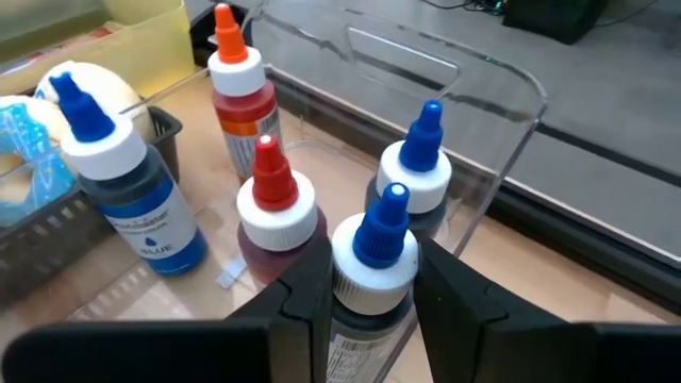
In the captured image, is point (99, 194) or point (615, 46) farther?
point (615, 46)

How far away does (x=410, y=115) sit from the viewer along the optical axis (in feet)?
0.83

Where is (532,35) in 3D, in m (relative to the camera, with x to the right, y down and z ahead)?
(1.162, -0.961, 2.088)

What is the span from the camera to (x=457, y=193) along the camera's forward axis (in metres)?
0.25

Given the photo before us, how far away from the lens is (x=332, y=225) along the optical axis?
9.26 inches

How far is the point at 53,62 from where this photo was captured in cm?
23.9

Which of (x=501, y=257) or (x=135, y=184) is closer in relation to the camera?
(x=135, y=184)

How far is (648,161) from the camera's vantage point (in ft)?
4.65

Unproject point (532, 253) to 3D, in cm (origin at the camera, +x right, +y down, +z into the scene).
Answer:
(12.4, 3.9, 22.4)

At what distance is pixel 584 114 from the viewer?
1608mm

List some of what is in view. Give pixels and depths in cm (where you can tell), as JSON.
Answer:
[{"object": "clear plastic bin", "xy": [500, 128]}, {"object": "blue-capped bottle", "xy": [372, 280], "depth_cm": 9.3}]

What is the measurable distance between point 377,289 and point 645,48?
8.939ft

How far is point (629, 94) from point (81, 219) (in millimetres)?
2252

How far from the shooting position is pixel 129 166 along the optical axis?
14.7 cm

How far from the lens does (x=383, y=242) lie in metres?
0.09

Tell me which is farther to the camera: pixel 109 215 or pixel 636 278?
pixel 636 278

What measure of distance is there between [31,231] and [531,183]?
1.47m

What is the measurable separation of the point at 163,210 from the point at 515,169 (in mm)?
1454
